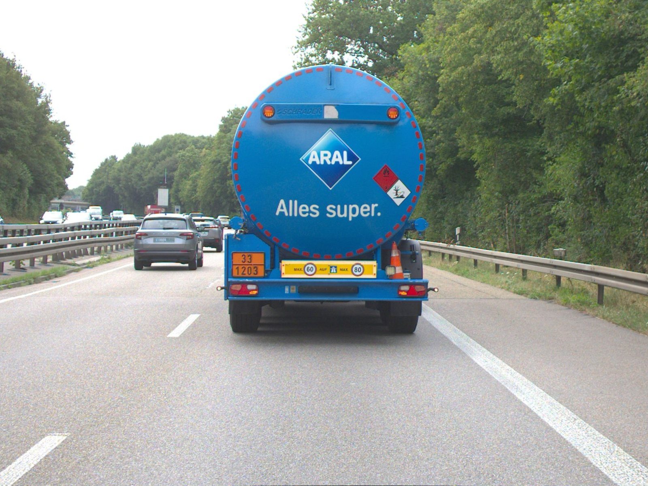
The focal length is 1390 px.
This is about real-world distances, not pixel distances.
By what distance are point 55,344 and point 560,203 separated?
104ft

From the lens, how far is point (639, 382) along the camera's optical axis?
13.5m

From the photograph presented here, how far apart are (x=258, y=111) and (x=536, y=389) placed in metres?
5.24

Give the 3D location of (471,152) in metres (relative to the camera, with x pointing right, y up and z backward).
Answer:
(6.37, 3.89, -59.83)

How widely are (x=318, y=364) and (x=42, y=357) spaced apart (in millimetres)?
3097

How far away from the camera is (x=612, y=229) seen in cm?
3718

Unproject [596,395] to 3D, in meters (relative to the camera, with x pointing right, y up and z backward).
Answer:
(2.44, -1.35, -12.39)

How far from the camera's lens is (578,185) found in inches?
1701

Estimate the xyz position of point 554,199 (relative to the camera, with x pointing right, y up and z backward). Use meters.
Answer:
(7.77, 1.45, -46.69)

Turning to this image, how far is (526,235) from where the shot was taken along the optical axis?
164ft

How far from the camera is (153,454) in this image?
29.6ft

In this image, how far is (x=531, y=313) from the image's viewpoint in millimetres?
22819

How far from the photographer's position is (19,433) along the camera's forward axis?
10.0m

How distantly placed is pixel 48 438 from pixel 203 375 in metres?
4.04

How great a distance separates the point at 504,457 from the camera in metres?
9.17

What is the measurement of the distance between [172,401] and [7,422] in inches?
66.3

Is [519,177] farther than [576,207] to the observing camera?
Yes

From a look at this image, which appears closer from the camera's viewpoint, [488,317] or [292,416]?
[292,416]

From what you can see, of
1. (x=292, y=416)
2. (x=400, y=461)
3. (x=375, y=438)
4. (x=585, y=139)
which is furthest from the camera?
(x=585, y=139)

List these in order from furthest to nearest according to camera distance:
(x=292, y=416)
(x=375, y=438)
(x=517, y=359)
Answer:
(x=517, y=359) > (x=292, y=416) > (x=375, y=438)

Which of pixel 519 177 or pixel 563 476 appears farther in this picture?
pixel 519 177

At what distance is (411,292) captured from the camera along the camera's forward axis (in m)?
16.0

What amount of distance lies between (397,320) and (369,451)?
9.80 metres
